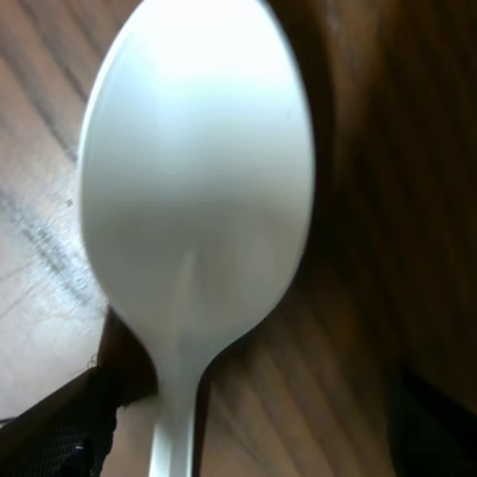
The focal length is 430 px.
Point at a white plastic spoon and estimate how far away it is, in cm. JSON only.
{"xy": [196, 137], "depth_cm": 6.9}
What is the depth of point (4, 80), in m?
0.073
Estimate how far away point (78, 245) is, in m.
0.085
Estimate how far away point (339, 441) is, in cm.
10.2
